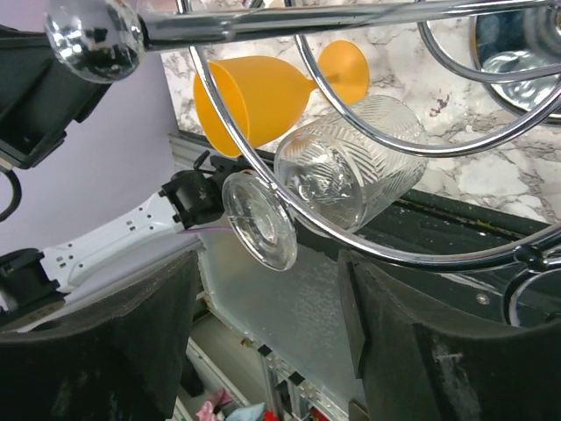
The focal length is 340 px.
(1) Could you check if pixel column 144, row 399 is closer to the camera than 20 cm? (yes/no)
Solution: Yes
(2) is pixel column 268, row 344 nearer to camera compared to pixel column 209, row 321
(yes/no)
Solution: Yes
(3) What's the distance from my viewpoint to pixel column 500, row 20? In centimetres, please. Leave out the unit.
Solution: 24.5
(4) How much farther from the camera is pixel column 283, row 349 than pixel column 296, row 305? In centimetres, please. Leave out the unit.
Solution: 13.4
(5) Looking at this photo, what's the depth of pixel column 155, row 396? In centimetres, please. Leave out the unit.
Solution: 9.9
(6) Estimate the true distance between pixel column 144, row 399 and pixel column 268, row 344. In centimetres, please. Leave out the unit.
Solution: 82.5
(7) Measure pixel column 283, row 349 to pixel column 209, row 321, straight line. In centimetres, please. Leave out the unit.
Solution: 236.1
